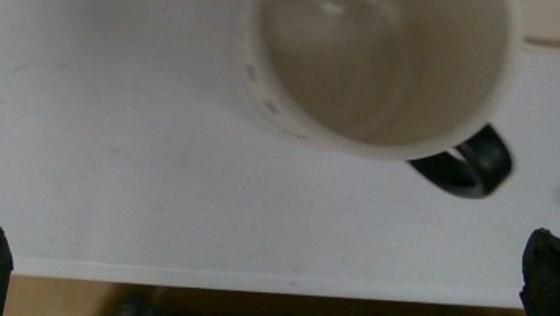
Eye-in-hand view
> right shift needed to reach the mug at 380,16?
Yes
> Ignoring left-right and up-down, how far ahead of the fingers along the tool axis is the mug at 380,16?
7.9 in more.
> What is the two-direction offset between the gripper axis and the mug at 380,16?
Move the gripper 3.1 in to the right and 1.8 in down.
